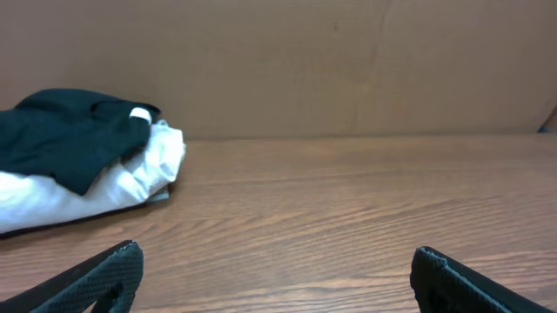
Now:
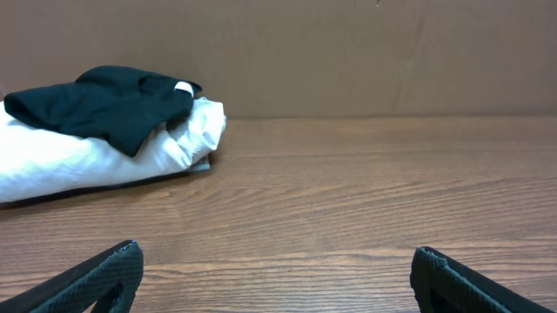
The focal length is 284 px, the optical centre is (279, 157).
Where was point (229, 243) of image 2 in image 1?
[188, 283]
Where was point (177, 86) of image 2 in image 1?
[132, 113]
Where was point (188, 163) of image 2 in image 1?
[145, 195]
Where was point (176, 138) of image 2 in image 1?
[131, 170]
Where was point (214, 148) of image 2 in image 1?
[173, 179]
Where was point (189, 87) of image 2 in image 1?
[146, 113]
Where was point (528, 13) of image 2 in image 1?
[465, 47]
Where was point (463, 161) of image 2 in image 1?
[413, 183]
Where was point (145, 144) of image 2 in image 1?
[97, 180]
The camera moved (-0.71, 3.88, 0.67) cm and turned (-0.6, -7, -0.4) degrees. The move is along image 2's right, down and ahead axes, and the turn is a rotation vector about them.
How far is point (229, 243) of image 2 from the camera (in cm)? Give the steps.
Match in image 1: (188, 283)
Lens distortion: small
With the camera's turn undone = (188, 283) rotated by (0.6, 7, 0.4) degrees = (224, 275)
Shift in y = 275 - 243 = 32 px
Pixels from centre = 275 - 157 = 118 px
Depth = (focal length * move down - pixels from centre * move ahead) / shift = (284 * 3.88 - 118 * 0.67) / 32 = (1101.92 - 79.06) / 32 = 1022.86 / 32 = 32.0 cm
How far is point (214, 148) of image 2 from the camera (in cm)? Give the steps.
Match in image 1: (173, 179)
Lens distortion: small
With the camera's turn undone = (173, 179) rotated by (0.6, 7, 0.4) degrees = (211, 175)
Shift in y = 175 - 148 = 27 px
Pixels from centre = 175 - 157 = 18 px
Depth = (focal length * move down - pixels from centre * move ahead) / shift = (284 * 3.88 - 18 * 0.67) / 27 = (1101.92 - 12.06) / 27 = 1089.86 / 27 = 40.4 cm
